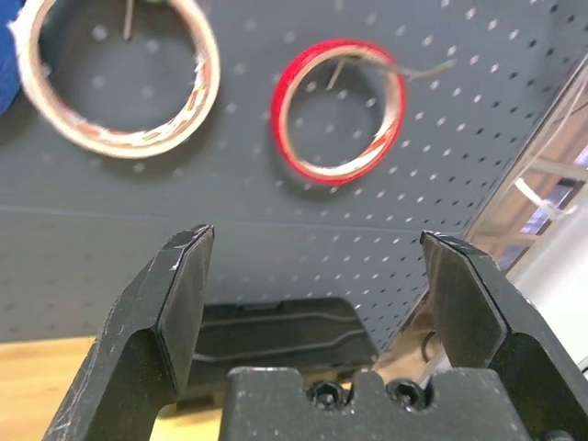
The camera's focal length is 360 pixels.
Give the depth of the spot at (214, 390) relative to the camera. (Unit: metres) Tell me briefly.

Maybe 0.263m.

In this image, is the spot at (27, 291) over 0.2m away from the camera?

Yes

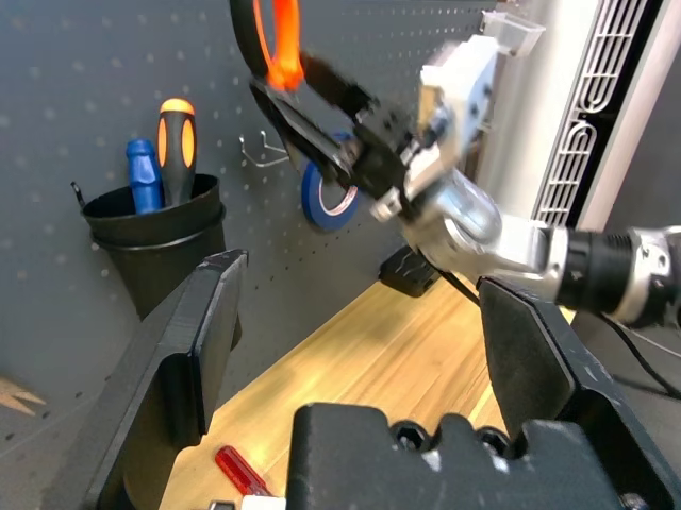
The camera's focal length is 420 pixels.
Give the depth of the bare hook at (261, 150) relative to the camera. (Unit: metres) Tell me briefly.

Maybe 0.407m.

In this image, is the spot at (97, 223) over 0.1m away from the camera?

Yes

